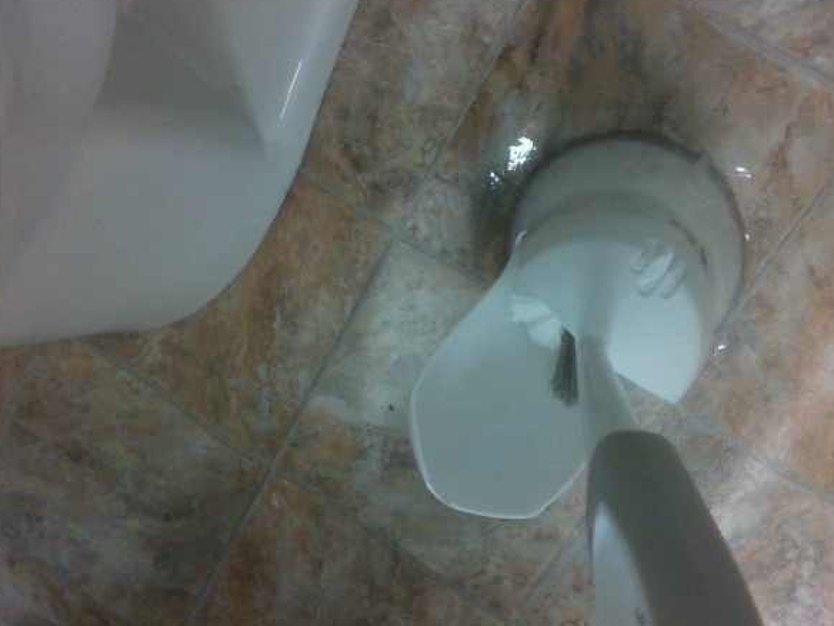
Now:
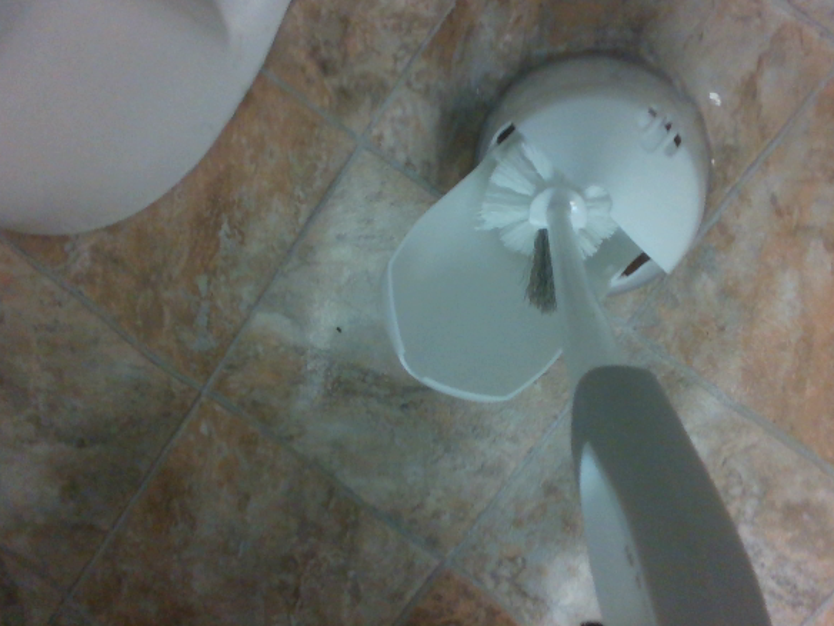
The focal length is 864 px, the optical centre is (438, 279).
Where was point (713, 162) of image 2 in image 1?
[746, 236]
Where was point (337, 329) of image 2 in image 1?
[390, 407]
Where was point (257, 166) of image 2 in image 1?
[303, 259]
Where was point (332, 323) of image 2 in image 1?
[384, 402]
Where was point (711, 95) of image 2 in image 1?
[740, 168]
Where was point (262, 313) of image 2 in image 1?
[318, 396]
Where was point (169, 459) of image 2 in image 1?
[246, 531]
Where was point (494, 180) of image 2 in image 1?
[511, 301]
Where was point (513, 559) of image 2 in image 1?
[575, 622]
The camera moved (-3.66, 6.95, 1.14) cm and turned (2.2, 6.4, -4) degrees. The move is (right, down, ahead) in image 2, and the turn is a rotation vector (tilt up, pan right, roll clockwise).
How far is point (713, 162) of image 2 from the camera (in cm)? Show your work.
In image 1: (746, 236)
Lens distortion: small
Corrected for the turn = (746, 236) rotated by (-2.2, -6.4, 4) degrees = (642, 288)
Disparity in y = 288 - 162 = 126 px
Pixels from centre = 288 - 279 = 9 px
Depth = (focal length * move down - pixels from centre * move ahead) / disparity = (864 * 6.95 - 9 * 1.14) / 126 = (6004.8 - 10.26) / 126 = 5994.54 / 126 = 47.6 cm
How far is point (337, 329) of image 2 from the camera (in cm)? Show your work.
In image 1: (390, 407)
Lens distortion: small
Corrected for the turn = (390, 407) rotated by (-2.2, -6.4, 4) degrees = (281, 436)
Disparity in y = 436 - 329 = 107 px
Pixels from centre = 436 - 279 = 157 px
Depth = (focal length * move down - pixels from centre * move ahead) / disparity = (864 * 6.95 - 157 * 1.14) / 107 = (6004.8 - 178.98) / 107 = 5825.82 / 107 = 54.4 cm
